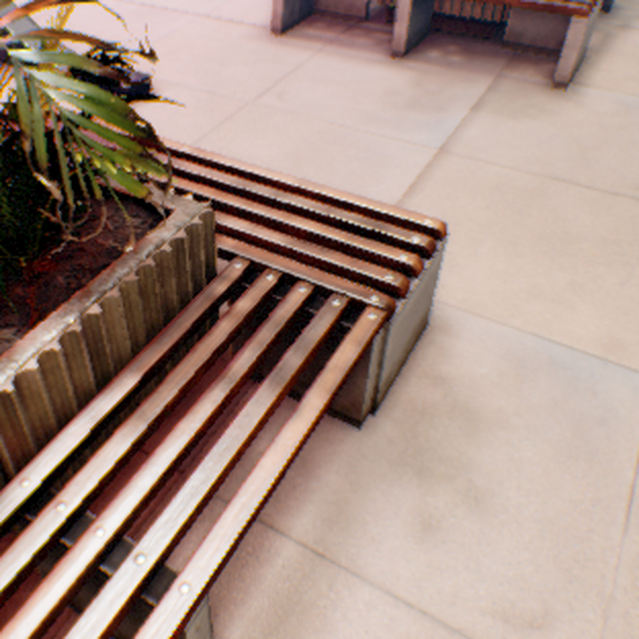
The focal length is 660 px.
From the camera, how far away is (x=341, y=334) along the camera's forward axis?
8.40 ft

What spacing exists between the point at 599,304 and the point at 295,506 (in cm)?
194

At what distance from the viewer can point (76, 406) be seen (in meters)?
2.06

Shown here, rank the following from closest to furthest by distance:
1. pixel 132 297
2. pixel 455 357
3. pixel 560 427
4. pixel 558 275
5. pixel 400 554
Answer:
pixel 132 297, pixel 400 554, pixel 560 427, pixel 455 357, pixel 558 275

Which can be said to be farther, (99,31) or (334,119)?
(99,31)

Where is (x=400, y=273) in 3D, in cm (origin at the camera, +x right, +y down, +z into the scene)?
(31, -20, 275)

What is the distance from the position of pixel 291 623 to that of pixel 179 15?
240 inches

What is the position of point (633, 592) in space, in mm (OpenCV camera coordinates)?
(1032, 914, 2477)

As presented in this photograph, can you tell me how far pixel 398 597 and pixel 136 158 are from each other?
1709mm

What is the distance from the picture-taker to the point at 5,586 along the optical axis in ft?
5.39

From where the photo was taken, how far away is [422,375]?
3.12m

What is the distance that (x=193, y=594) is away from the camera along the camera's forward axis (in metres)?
1.68

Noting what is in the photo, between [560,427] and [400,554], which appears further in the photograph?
[560,427]

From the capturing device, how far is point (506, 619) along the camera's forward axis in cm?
236

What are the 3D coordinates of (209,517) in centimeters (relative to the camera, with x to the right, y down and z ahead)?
(-43, 75, 251)

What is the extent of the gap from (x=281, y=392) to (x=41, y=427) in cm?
78

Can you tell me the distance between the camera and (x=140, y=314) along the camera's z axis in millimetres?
2221

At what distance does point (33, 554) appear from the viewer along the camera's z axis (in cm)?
171

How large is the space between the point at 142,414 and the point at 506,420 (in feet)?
5.32

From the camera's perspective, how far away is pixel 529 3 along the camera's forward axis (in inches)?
200

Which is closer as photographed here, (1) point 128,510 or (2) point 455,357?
(1) point 128,510

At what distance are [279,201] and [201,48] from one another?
11.8 ft

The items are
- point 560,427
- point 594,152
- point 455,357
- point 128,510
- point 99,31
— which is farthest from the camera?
point 99,31
